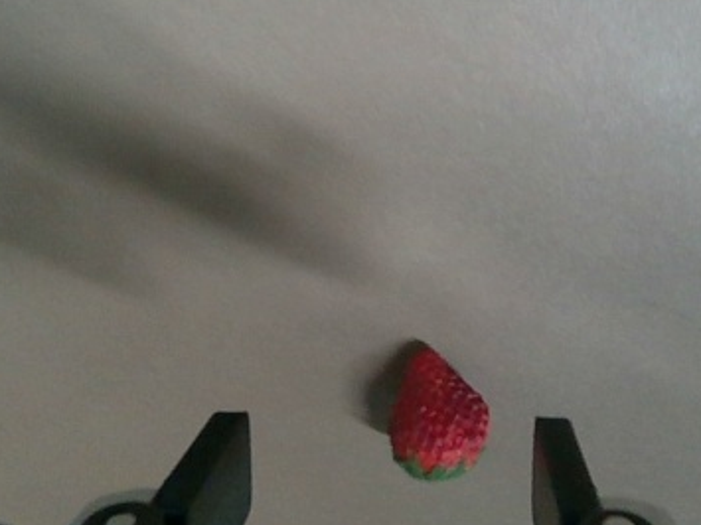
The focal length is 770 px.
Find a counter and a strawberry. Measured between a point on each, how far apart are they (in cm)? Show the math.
Counter: at (591, 6), depth ≈ 21.1 cm
Strawberry: at (437, 413), depth ≈ 21.8 cm
Gap across the image ≈ 12.2 cm
Depth gap = 21.8 − 21.1 = 0.7 cm
Straight-line distance = √(gap across the image² + depth gap²) = √(12.2² + 0.7²) = 12.2 cm
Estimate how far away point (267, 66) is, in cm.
20.4
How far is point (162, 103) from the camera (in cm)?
20.3
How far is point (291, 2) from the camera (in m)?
0.199
